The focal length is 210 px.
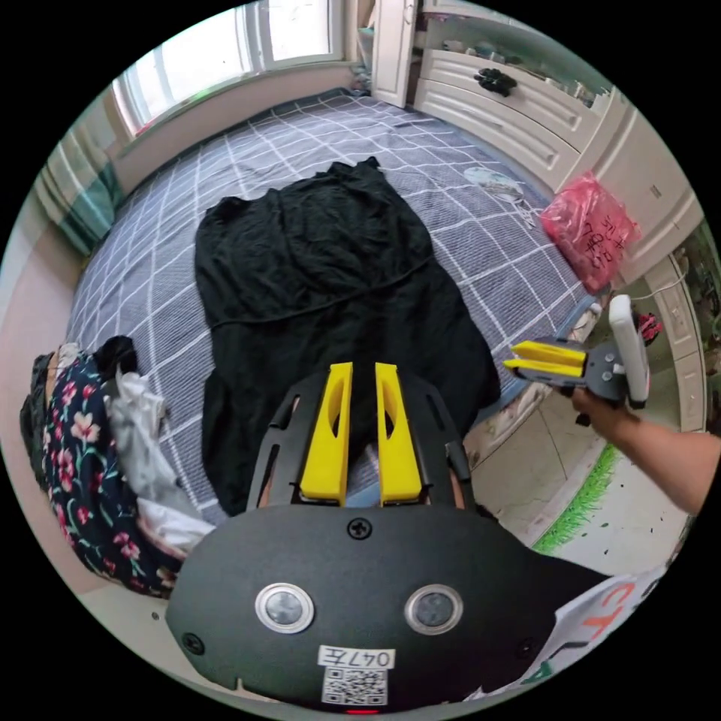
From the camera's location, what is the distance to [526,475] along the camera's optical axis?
2.598ft

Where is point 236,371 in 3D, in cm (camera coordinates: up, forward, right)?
(-1.0, 32.9, -22.1)

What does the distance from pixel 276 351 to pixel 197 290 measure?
298 mm

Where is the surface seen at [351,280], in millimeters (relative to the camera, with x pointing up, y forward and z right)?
(160, 379, -22)

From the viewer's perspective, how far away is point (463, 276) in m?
0.424

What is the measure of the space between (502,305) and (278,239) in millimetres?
521

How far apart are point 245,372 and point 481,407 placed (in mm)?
428

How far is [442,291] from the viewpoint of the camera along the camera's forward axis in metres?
0.383

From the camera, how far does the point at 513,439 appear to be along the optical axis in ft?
2.728

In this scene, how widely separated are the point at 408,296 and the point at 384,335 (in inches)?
3.74

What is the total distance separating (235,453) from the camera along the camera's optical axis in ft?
0.991

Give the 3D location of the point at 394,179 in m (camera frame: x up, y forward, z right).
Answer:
(0.570, 0.495, 0.096)

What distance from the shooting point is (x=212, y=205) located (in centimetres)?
46.9

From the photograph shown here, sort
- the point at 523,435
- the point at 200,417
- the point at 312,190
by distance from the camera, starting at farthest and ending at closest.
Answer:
the point at 523,435 → the point at 312,190 → the point at 200,417

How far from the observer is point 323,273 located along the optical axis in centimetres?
36.5

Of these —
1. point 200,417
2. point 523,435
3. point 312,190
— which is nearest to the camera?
point 200,417

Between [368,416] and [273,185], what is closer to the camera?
[368,416]

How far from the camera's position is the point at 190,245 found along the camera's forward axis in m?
0.425

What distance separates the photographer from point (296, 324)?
1.171ft

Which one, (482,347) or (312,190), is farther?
(312,190)

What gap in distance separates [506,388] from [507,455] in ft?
2.341

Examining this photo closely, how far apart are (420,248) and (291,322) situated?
300 mm

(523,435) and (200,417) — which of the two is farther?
(523,435)
